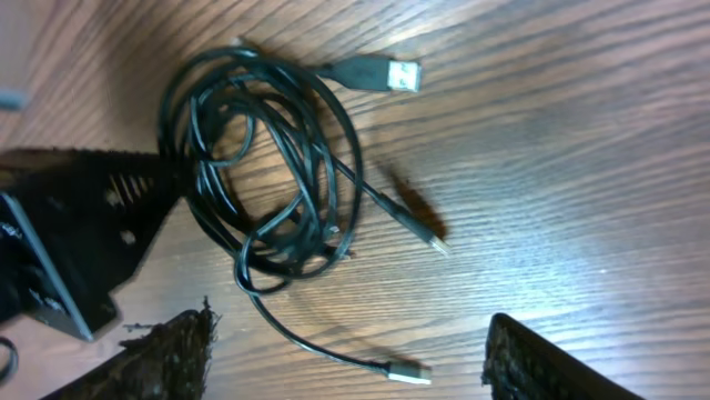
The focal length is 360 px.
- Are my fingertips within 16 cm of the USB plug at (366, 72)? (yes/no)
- yes
